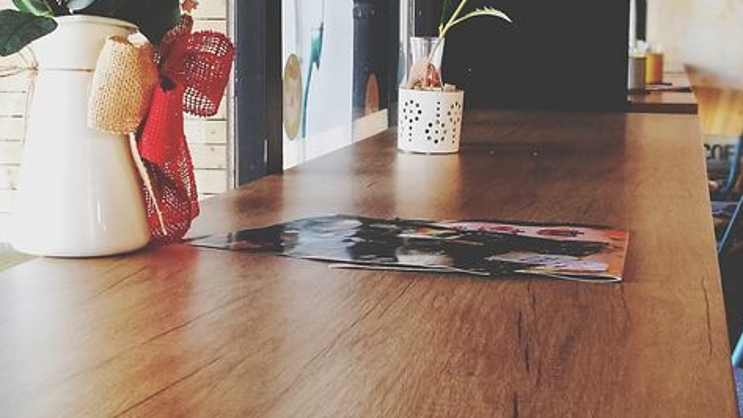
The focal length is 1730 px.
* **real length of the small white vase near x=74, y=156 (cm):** 15.2
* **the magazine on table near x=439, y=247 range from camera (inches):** 45.6
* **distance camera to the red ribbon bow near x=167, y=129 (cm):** 112.6
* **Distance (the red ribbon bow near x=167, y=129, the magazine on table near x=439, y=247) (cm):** 19.9
